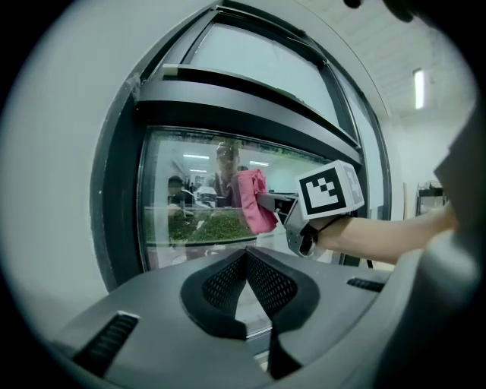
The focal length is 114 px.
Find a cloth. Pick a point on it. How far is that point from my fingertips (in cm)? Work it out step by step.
Where the fingertips would meet: pixel (252, 244), depth ≈ 11.0 cm
Cloth: pixel (252, 208), depth ≈ 25.5 cm
Ahead = object depth - fingertip depth = 25.5 - 11.0 = 14.5 cm
Right of the fingertips ≈ 0.9 cm
Down from the fingertips ≈ -1.6 cm
Total distance = √(ahead² + right² + down²) = √(14.5² + 0.9² + (-1.6)²) = 14.6 cm
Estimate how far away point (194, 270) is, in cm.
6.2
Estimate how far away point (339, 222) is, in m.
0.141
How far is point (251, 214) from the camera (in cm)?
25.4
